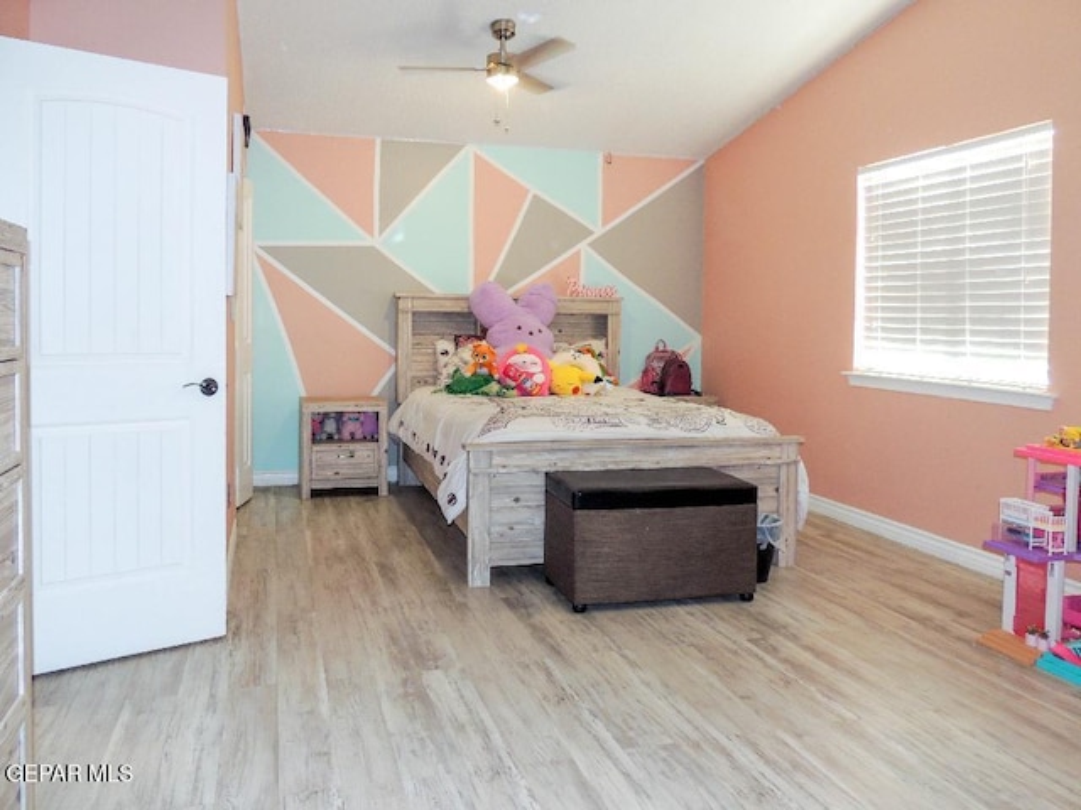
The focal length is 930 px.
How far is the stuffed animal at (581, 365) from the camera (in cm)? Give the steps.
Endpoints: (554, 353), (603, 378)
Real span ≈ 34.3 cm
Span in pixels = √((603 − 554)² + (378 − 353)²) = 55 px
Depth = focal length × real span / span in pixels = 930 × 34.3 / 55 = 580.0 cm
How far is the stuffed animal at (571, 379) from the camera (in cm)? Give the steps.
Endpoints: (550, 379), (593, 379)
Real span ≈ 25.5 cm
Span in pixels = 593 − 550 = 43 px
Depth = focal length × real span / span in pixels = 930 × 25.5 / 43 = 551.5 cm
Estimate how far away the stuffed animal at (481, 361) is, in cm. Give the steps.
Endpoints: (483, 340), (483, 374)
Real span ≈ 20.9 cm
Span in pixels = 374 − 340 = 34 px
Depth = focal length × real span / span in pixels = 930 × 20.9 / 34 = 571.7 cm
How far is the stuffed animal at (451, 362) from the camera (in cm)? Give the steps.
Endpoints: (445, 339), (445, 386)
Real span ≈ 30.4 cm
Span in pixels = 386 − 339 = 47 px
Depth = focal length × real span / span in pixels = 930 × 30.4 / 47 = 601.5 cm
